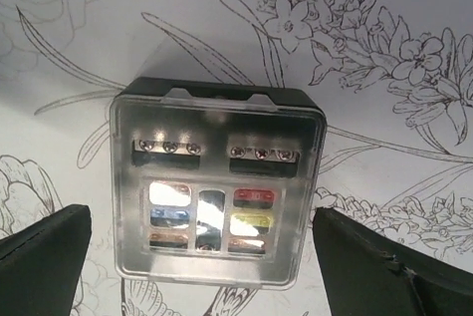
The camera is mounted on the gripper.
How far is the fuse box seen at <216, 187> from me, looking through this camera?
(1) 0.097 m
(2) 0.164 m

(2) 0.164 m

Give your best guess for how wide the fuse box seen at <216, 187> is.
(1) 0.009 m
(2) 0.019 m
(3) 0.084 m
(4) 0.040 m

(3) 0.084 m

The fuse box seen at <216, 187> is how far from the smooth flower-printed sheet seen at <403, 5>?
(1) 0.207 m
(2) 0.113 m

(2) 0.113 m

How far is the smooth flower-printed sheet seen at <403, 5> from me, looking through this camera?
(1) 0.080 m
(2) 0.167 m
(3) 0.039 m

(2) 0.167 m

